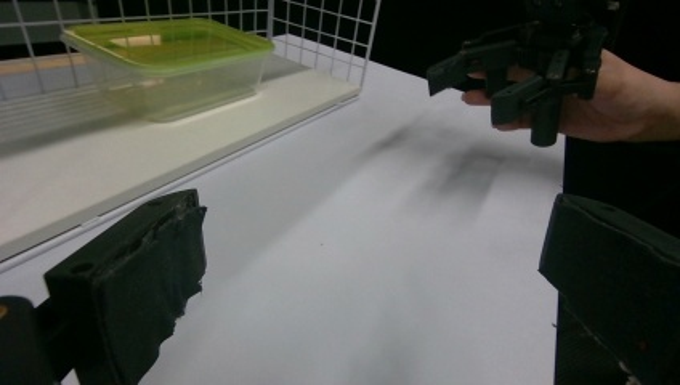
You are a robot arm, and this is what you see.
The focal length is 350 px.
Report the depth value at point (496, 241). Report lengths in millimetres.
260 mm
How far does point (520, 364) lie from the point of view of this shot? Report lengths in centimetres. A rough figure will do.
18 cm
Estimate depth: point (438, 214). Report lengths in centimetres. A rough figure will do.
28 cm
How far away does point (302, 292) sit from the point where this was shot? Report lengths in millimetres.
192 mm
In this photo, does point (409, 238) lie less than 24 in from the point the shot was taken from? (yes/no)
yes
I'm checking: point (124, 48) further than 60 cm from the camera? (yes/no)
no
